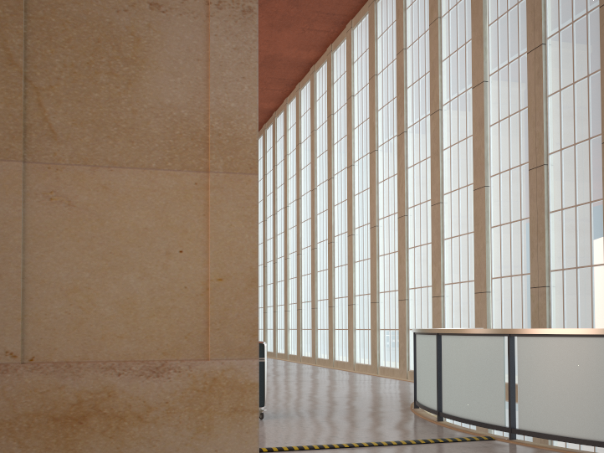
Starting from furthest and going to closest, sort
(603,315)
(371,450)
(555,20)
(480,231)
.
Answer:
(480,231)
(555,20)
(603,315)
(371,450)

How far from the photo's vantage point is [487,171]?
24.7 m

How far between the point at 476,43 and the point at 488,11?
105cm

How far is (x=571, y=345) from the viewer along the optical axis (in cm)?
1046

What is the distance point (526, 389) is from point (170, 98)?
6.84 m

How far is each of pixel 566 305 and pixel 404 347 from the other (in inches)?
432

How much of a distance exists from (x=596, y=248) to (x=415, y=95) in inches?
528

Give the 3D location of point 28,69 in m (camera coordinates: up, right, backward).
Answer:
(1.62, -2.84, -7.95)

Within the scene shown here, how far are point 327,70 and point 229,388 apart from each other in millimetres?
35845

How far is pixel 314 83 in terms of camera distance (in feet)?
147

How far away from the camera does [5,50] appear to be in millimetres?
7888

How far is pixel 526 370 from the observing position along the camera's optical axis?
439 inches

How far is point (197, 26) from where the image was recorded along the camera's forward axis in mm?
8503

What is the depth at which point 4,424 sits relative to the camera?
7374 millimetres

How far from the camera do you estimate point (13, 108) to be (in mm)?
7828

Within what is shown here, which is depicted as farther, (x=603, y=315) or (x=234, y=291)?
(x=603, y=315)

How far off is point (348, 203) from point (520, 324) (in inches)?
658

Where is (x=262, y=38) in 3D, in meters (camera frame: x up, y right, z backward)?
(10.02, -2.12, -41.02)

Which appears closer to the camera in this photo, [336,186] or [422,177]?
[422,177]

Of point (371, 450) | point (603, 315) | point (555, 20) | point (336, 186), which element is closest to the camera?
point (371, 450)

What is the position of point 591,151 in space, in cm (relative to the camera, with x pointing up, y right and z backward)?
(197, 761, -1964)

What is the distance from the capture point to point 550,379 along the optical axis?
1073 cm

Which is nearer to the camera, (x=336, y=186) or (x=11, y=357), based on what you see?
(x=11, y=357)
